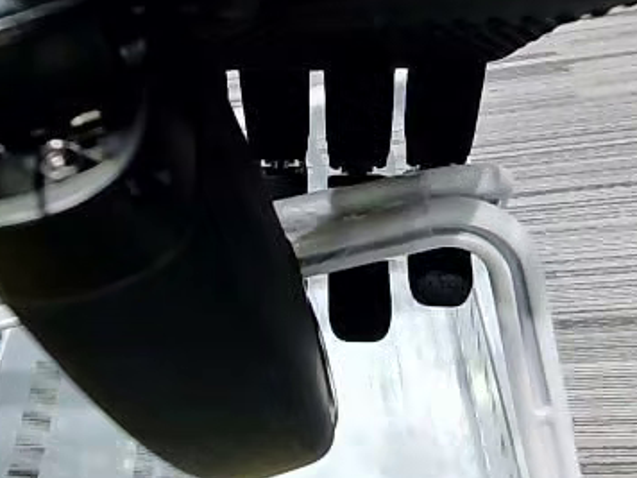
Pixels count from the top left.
Give me the range from the camera to point (x=50, y=133).
A: 1.8cm
B: 1.0cm
C: 6.0cm
D: 3.2cm
C
How much is the distance from point (x=50, y=133) to point (x=265, y=190)? [cm]
2.8cm.
Which lies at the greater depth: point (x=142, y=353) or point (x=628, y=344)?
A: point (x=142, y=353)
B: point (x=628, y=344)
B
Give me the depth of point (x=113, y=230).
A: 3.9cm
B: 8.9cm
C: 2.5cm
D: 5.9cm
D
For the log: distance between point (x=113, y=230) and point (x=628, y=344)?
A: 43.1cm
B: 69.8cm
B
If you stretched a string from point (x=220, y=360) straight to point (x=142, y=353), how long would it be? [cm]
1.1cm.
